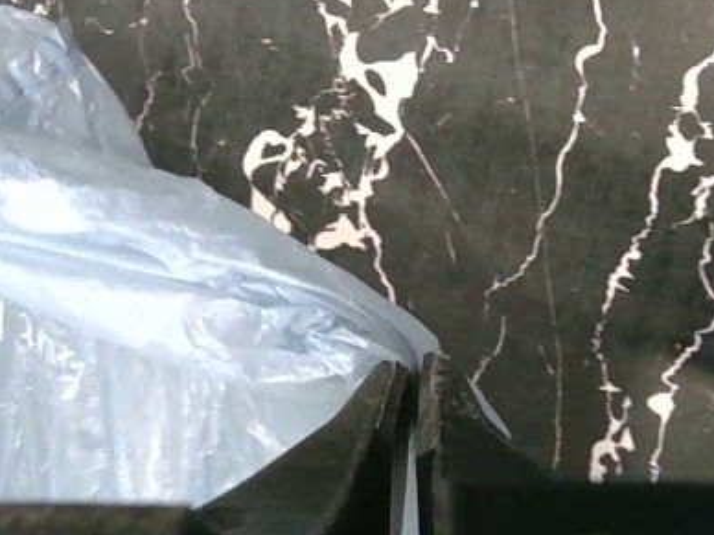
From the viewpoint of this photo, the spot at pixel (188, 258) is 18.3 cm away.
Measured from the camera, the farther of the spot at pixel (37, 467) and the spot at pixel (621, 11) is the spot at pixel (37, 467).
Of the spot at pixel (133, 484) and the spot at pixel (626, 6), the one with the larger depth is the spot at pixel (133, 484).
